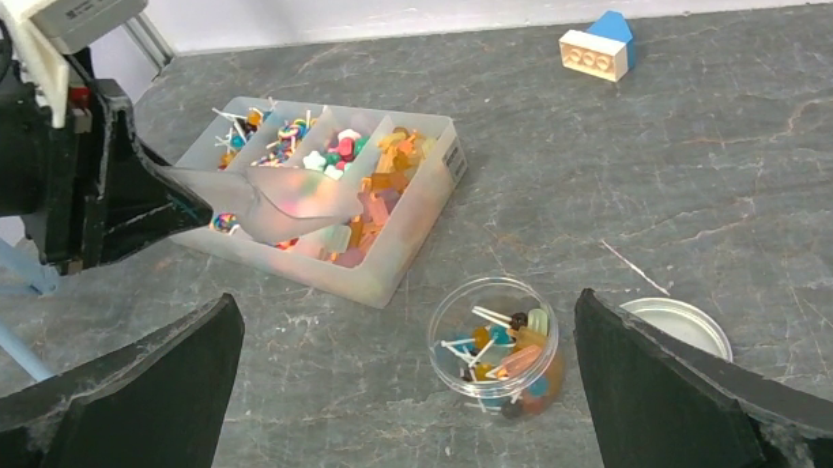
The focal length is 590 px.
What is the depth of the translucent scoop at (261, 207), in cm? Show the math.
Actual size ~ 5.3 cm
Endpoints: (261, 166), (261, 241)
Size in the image = 241 - 166 = 75 px
Distance from the camera = focal length * actual size / size in the image = 590 * 5.3 / 75 = 41.7 cm
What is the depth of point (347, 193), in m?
0.45
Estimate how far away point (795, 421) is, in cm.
7.0
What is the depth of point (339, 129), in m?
0.60
